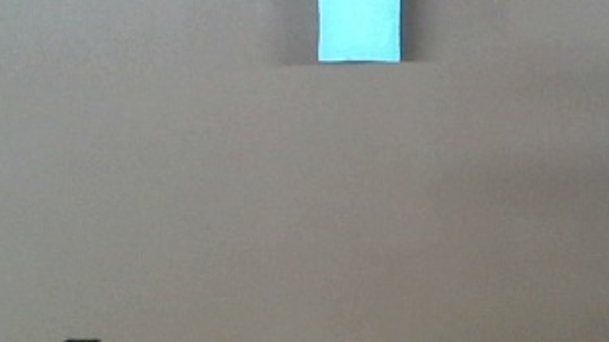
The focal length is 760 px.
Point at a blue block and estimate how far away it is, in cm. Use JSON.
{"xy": [358, 12], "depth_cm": 55.8}
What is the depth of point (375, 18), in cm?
55.9
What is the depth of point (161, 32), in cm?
62.4
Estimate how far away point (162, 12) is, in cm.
62.2
